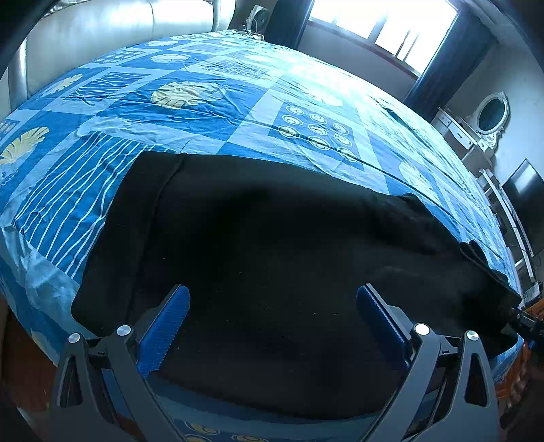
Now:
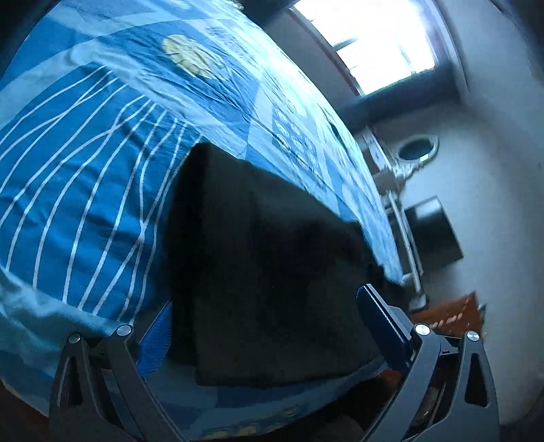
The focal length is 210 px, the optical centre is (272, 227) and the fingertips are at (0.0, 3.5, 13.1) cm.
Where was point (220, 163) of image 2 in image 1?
[148, 162]
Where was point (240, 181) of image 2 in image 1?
[161, 170]
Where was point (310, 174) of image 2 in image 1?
[332, 153]
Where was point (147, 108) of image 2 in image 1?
[123, 146]
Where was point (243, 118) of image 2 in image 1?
[230, 123]
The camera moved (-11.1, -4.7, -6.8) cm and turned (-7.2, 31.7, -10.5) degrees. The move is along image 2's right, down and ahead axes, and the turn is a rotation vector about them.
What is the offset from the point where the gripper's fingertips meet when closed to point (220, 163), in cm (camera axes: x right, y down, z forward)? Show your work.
In image 1: (148, 162)
Lens distortion: too large to triangulate
Depth ≈ 12.9 cm
Right of the camera ≈ -3.4 cm
Down from the camera ≈ -4.2 cm
Offset = (right, down, depth) − fingertips = (-3.4, -4.2, 12.9) − (0.0, 3.5, 13.1) = (-3.4, -7.7, -0.2) cm
Is that point where the fingertips would close? no
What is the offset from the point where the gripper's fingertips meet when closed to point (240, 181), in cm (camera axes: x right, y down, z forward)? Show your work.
In image 1: (161, 170)
Lens distortion: too large to triangulate
Depth ≈ 13.5 cm
Right of the camera = (x − centre x) × depth ÷ focal length = (240 − 272) × 13.5 ÷ 210 = -2.1 cm
Down from the camera = (y − centre y) × depth ÷ focal length = (181 − 227) × 13.5 ÷ 210 = -3.0 cm
Offset = (right, down, depth) − fingertips = (-2.1, -3.0, 13.5) − (0.0, 3.5, 13.1) = (-2.1, -6.5, 0.4) cm
Is that point where the fingertips would close? no
